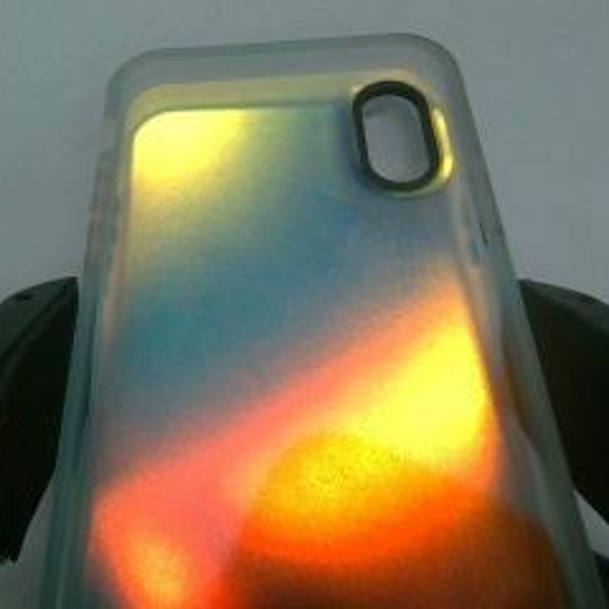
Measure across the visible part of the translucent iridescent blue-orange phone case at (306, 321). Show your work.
Physical size: about 7.1 cm
Edge pixels: (80, 323), (524, 320)
Apparent size = sqrt((524 - 80)^2 + (323 - 320)^2) = 444 px
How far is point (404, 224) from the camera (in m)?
0.093
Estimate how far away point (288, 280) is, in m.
0.090
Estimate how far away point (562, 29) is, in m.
0.138
